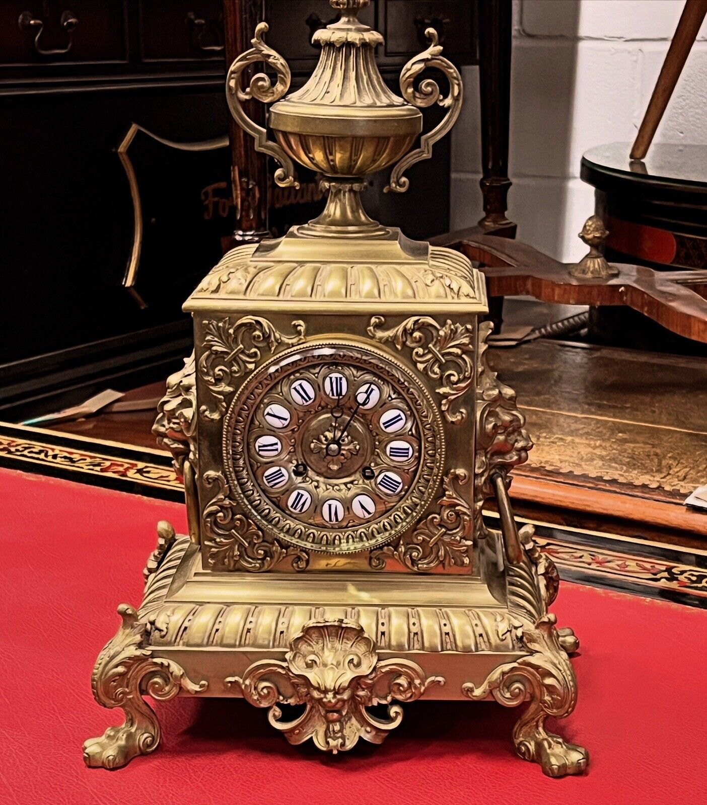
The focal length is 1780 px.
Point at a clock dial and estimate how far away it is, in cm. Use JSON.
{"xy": [334, 446], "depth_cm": 102.4}
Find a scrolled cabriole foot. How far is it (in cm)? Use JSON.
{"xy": [541, 697], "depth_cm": 100.8}
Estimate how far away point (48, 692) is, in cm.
111.0
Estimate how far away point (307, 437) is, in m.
1.02
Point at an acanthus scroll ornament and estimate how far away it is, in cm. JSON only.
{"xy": [333, 686], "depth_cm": 100.5}
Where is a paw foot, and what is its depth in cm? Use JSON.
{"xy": [118, 747], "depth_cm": 102.3}
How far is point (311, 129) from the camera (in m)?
1.00
